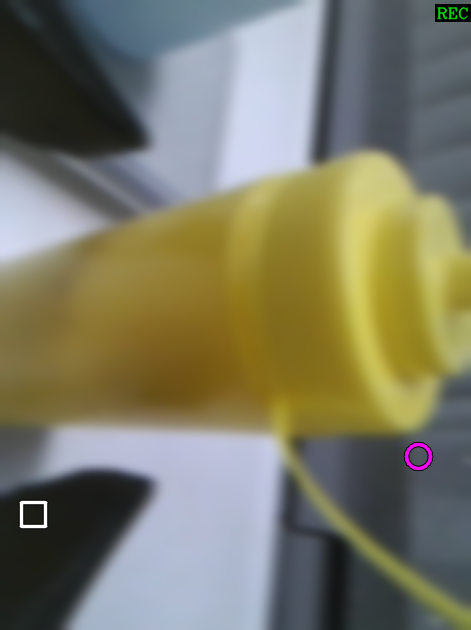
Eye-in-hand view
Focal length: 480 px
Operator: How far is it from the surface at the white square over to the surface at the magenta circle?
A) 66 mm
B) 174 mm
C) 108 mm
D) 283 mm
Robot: D) 283 mm
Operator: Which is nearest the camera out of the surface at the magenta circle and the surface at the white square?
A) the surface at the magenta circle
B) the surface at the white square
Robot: B) the surface at the white square
